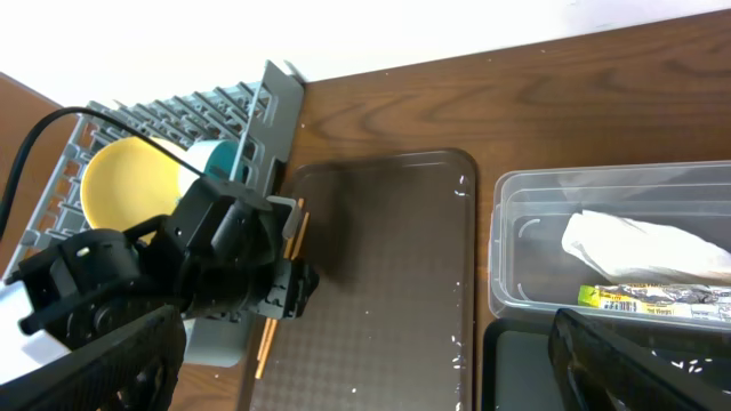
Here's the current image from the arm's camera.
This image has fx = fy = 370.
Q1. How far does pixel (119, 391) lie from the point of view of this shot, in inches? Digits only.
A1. 2.9

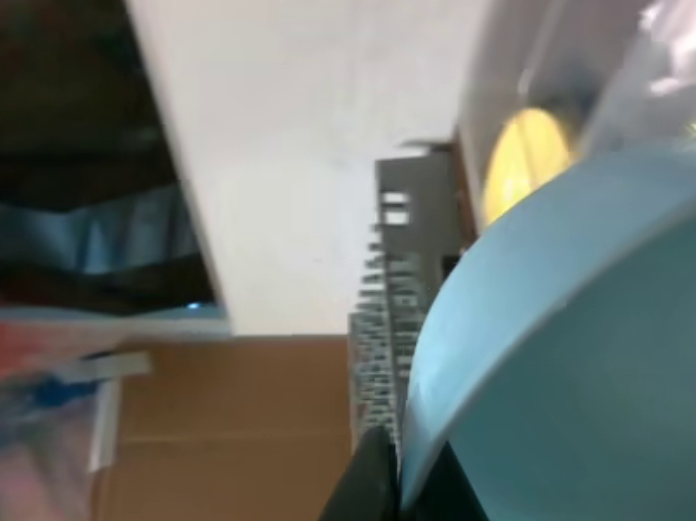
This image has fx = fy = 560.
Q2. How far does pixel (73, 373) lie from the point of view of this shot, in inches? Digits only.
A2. 49.2

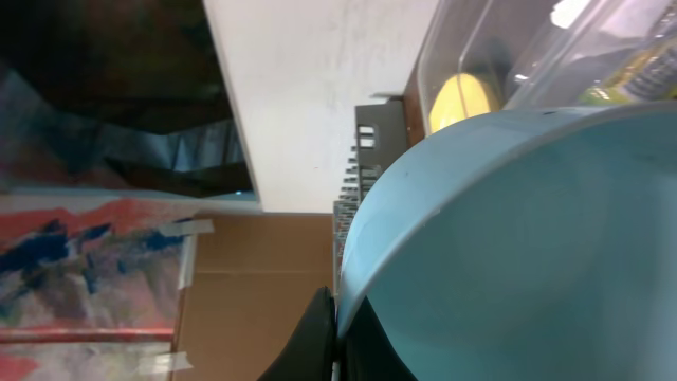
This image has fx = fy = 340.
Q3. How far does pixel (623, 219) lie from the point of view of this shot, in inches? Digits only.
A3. 4.8

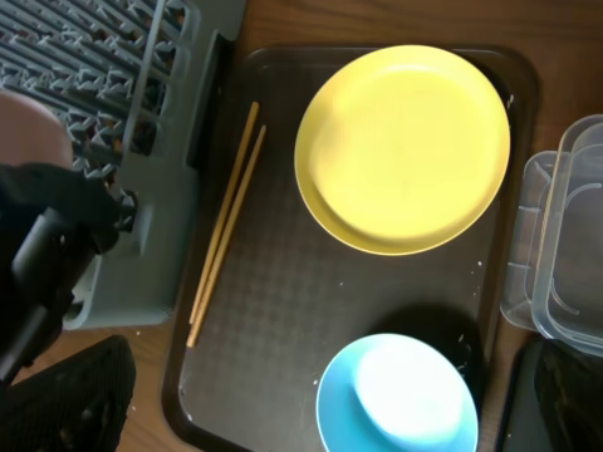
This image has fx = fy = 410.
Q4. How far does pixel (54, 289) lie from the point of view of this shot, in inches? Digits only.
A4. 9.5

